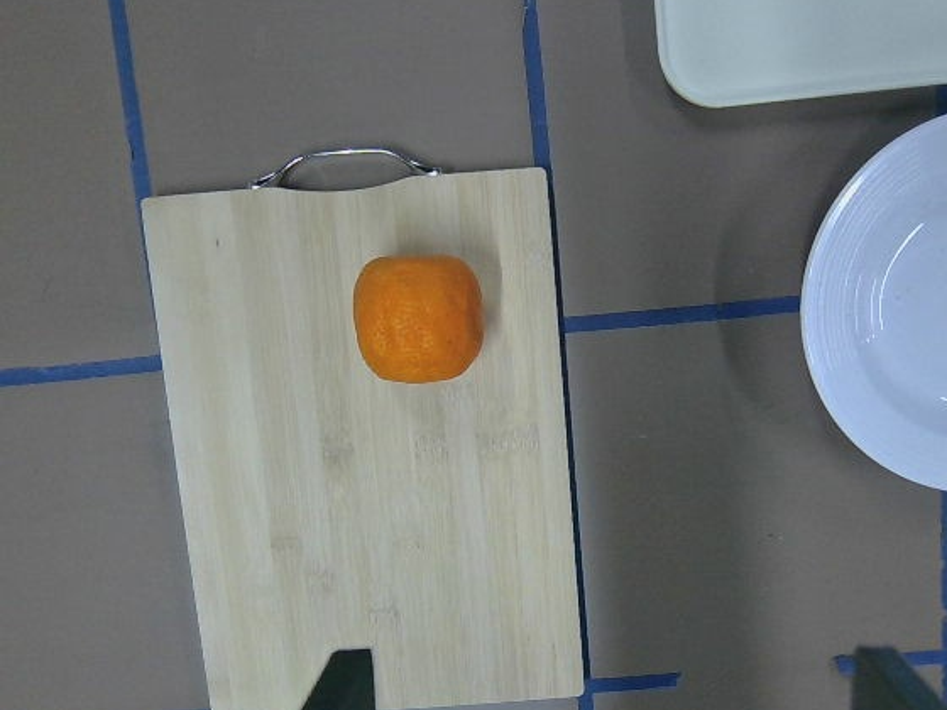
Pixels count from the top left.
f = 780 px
| pre-approach TCP alignment for the orange | 7.9 cm to the left, 6.5 cm up. |
| sideways offset of the plate near column 941, row 298 from fingertips | 22.4 cm to the right. |
| the plate near column 941, row 298 ahead of fingertips along the approach axis | 32.7 cm. |
| fingertips to the orange along approach axis | 25.0 cm. |
| Wrist camera up/down from the gripper's centerline toward the plate near column 941, row 298 | Up. |
